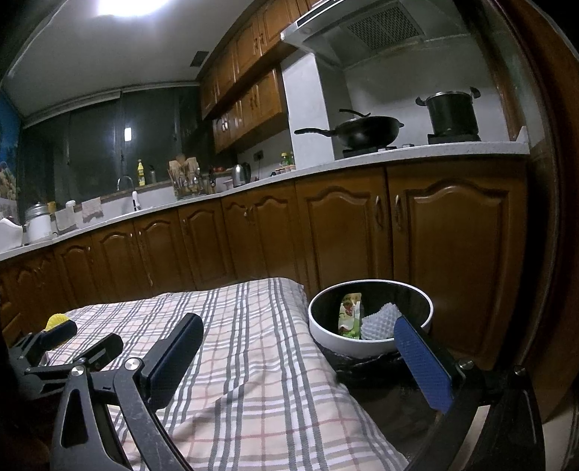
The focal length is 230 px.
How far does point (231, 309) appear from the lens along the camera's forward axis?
1.477 feet

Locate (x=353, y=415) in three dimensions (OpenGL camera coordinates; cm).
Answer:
(6.1, -17.3, -16.8)

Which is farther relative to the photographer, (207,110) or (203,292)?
(207,110)

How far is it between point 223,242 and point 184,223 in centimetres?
33.8

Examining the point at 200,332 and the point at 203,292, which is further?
the point at 203,292

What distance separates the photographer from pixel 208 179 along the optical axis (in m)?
1.977

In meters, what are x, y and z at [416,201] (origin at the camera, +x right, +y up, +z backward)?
(0.395, 0.111, -0.641)

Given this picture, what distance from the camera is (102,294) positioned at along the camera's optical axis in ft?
3.775

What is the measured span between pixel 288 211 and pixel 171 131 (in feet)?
5.787

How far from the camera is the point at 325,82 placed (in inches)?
44.74

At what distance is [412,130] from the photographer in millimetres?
1045

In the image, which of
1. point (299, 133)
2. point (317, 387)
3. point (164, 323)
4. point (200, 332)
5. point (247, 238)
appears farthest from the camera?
point (247, 238)

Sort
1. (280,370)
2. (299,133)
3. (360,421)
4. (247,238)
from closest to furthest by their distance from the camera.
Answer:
1. (360,421)
2. (280,370)
3. (299,133)
4. (247,238)

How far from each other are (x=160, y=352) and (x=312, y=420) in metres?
0.179

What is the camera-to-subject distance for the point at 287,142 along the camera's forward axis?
1794mm

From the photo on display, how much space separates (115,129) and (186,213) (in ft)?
4.366

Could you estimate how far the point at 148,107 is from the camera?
1800 mm

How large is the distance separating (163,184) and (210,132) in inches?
32.24

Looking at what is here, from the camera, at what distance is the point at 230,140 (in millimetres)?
1957

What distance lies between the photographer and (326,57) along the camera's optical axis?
1101mm

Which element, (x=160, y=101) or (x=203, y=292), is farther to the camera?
(x=160, y=101)

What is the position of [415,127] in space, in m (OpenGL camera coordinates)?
(0.670, 0.597, -1.028)

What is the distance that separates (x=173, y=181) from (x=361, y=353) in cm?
199.7
